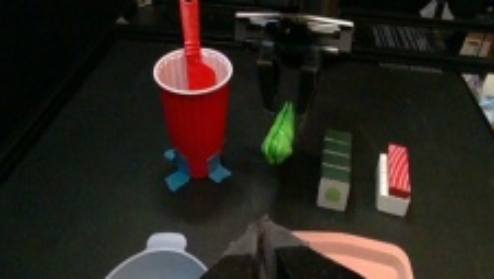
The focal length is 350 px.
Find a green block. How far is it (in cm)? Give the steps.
Location: (332, 170)
Opposite edges: (322, 169), (350, 172)
Size in the image = √((350 − 322)² + (172 − 169)²) = 28 px
Real size ≈ 3.9 cm
Depth = focal length × real size / size in the image = 350 × 3.9 / 28 = 48.8 cm
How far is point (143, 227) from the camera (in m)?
0.47
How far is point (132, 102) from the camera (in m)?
0.65
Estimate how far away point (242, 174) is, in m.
0.53
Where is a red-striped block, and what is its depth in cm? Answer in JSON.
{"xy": [398, 174], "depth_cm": 49.4}
